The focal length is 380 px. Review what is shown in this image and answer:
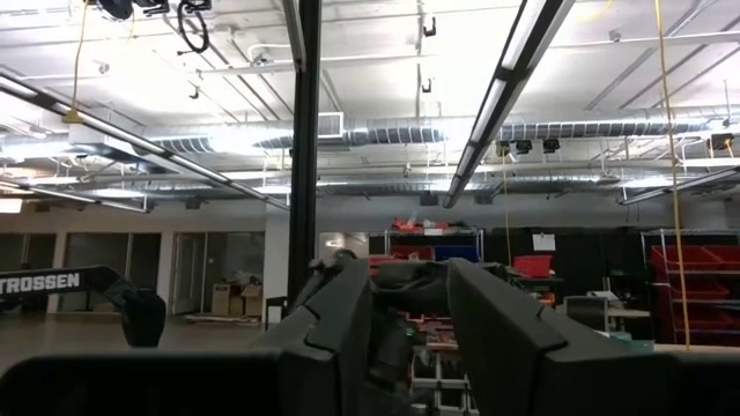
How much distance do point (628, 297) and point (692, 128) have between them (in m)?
1.82

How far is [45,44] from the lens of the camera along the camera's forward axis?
9.809ft

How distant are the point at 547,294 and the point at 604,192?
12.315 feet

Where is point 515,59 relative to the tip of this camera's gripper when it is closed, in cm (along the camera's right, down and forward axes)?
(71.3, -77.6, 175.6)

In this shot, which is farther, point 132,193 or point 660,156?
point 132,193

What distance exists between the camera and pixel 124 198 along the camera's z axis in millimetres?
5303

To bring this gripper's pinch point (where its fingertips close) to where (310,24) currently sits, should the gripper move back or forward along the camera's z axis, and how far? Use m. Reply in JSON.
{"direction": "forward", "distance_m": 0.571}

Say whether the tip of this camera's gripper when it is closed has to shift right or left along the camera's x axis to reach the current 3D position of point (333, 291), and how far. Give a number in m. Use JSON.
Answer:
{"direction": "left", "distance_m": 0.019}

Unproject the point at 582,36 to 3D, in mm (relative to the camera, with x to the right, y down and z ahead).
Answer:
(1620, -1334, 2832)

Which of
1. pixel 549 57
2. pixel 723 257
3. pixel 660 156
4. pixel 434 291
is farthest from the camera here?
pixel 660 156

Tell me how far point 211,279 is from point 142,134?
2237mm

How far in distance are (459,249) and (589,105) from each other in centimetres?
199.7

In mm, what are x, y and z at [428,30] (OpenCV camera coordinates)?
(425, -1347, 2784)

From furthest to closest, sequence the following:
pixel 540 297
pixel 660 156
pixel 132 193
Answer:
pixel 132 193
pixel 660 156
pixel 540 297

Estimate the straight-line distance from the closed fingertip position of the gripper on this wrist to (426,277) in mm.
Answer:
322

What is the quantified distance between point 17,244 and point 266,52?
16.123 feet

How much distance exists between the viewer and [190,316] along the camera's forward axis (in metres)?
5.19

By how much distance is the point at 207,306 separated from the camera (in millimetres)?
5253

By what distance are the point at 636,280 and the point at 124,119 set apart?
5979 millimetres

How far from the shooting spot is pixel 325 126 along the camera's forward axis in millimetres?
3640

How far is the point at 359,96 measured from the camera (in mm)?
3782

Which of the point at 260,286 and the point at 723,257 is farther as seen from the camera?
the point at 260,286

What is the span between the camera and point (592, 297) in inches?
141.56

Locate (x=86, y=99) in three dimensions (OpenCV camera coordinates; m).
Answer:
(-2.925, -1.122, 3.759)

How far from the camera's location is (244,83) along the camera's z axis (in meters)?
3.53

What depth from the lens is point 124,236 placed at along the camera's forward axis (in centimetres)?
529.2
